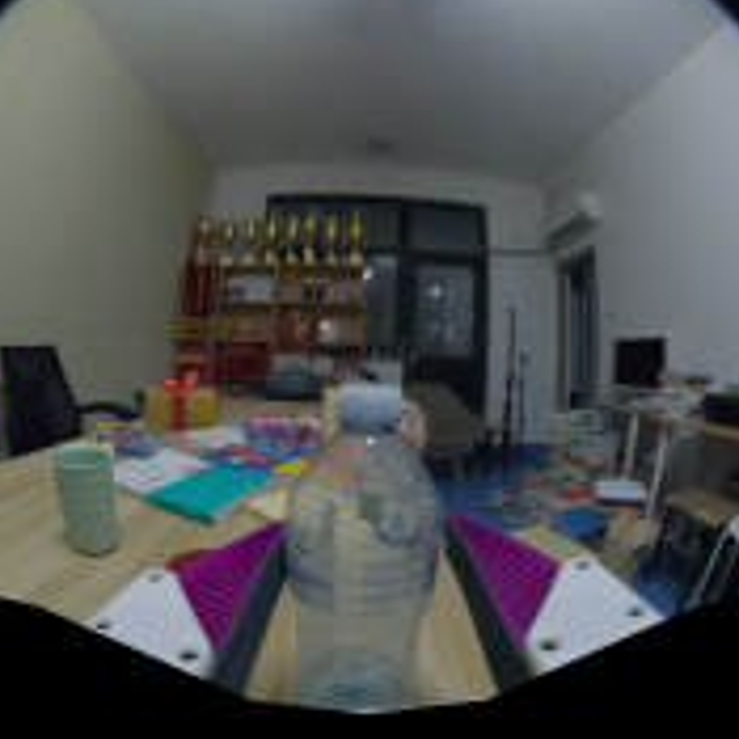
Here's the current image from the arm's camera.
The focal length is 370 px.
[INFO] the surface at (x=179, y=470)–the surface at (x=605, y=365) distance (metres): 3.2
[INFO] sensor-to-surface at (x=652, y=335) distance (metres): 2.0
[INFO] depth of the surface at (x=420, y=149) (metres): 3.2
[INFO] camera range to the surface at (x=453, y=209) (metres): 3.7
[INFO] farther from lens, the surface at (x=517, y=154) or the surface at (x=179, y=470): surface at (x=517, y=154)
